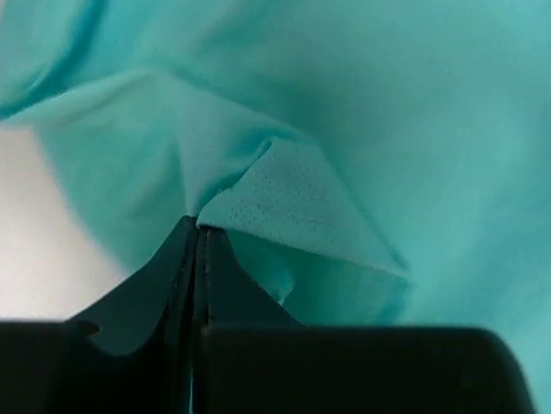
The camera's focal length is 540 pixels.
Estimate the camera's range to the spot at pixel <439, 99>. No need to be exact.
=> 14 cm.
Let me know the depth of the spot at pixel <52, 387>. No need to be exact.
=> I'd estimate 3 cm.
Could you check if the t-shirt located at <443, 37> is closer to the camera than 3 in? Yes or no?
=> No.
